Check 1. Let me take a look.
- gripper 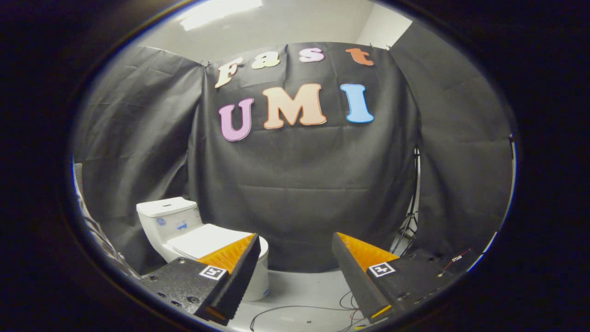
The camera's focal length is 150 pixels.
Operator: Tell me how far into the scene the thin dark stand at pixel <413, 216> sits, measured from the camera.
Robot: Approx. 80.9 cm.
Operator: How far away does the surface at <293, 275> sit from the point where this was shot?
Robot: Approx. 80.1 cm.
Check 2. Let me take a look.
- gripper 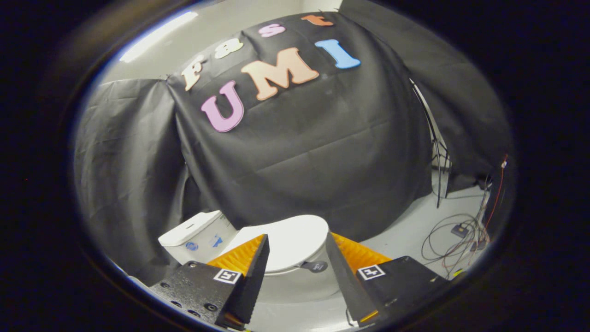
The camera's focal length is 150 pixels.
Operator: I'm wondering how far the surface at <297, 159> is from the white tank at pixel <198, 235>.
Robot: Approx. 61.5 cm.
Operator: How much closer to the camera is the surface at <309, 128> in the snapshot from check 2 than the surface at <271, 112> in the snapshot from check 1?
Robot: 14.4 cm.
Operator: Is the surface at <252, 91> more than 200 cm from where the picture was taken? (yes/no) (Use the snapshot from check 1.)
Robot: No.
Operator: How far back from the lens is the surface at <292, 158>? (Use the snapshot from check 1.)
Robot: Approx. 83.0 cm.
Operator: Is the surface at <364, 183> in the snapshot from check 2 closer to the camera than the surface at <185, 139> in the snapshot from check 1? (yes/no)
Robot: Yes.
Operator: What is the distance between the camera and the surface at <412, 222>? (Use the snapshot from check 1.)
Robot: Approx. 87.3 cm.
